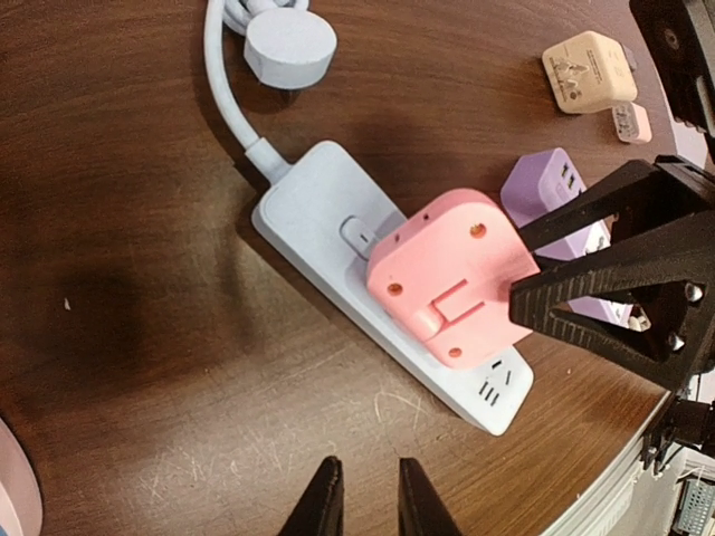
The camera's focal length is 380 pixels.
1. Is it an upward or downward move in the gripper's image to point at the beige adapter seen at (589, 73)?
up
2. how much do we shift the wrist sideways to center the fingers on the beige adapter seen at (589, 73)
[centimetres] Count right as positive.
16.4
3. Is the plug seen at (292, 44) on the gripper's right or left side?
left
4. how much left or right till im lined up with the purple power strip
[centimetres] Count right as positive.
10.1
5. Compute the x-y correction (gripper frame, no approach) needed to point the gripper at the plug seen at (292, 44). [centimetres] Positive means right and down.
-3.1, -11.8
